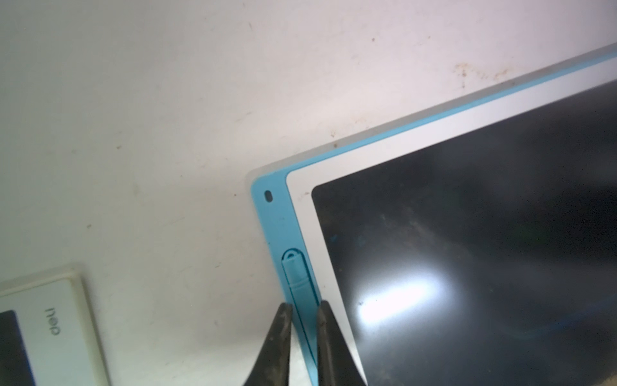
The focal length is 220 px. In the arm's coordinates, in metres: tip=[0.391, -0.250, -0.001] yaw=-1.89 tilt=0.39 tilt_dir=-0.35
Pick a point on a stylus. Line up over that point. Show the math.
Stylus: pixel (296, 270)
Where the gripper would land: (305, 312)
Gap right in the picture: about -0.003 m
Gap up in the picture: about 0.022 m
Picture right, in the arm's axes = (cos(yaw), sin(yaw)) = (cos(-1.89), sin(-1.89)) = (-0.314, -0.949)
Picture up, in the arm's axes = (-sin(yaw), cos(yaw)) = (0.949, -0.314)
Move = gap right * picture right + gap up * picture up = -0.003 * (-0.314, -0.949) + 0.022 * (0.949, -0.314) = (0.022, -0.004) m
Target = tip + move = (0.391, -0.250) + (0.022, -0.004) = (0.413, -0.254) m
Distance to move = sqrt(0.022^2 + (-0.004)^2) = 0.022 m
Lined up already (within 0.02 m)? 0.022 >= 0.02, so no
